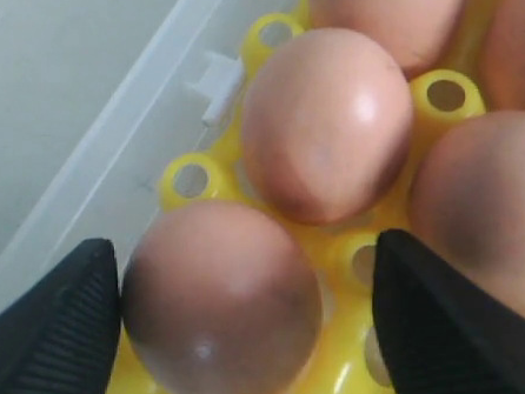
[request] Give the depth of the tray seen at (x=186, y=180) relative to the camera. Reply in plain English.
[reply] Maybe 15.7 cm.
[request] How broad is the egg seen at (x=221, y=302)? Reply in plain English.
[reply] Somewhere near 4.1 cm.
